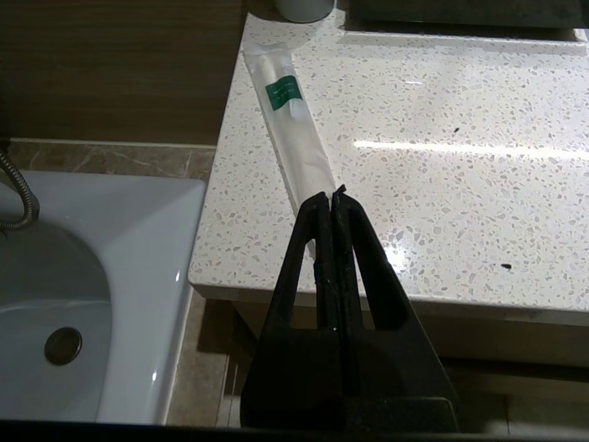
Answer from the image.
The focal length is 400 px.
### The surface at x=249, y=166 is less than 0.4 m from camera, true? (Y/N)
Y

### When you look at this picture and think about how far things are from the camera, which would you say is nearer, the surface at x=24, y=114 or the surface at x=346, y=123?
the surface at x=346, y=123

### Need depth of the surface at x=145, y=94 from the camera. Report lengths in metres.
approximately 0.545 m

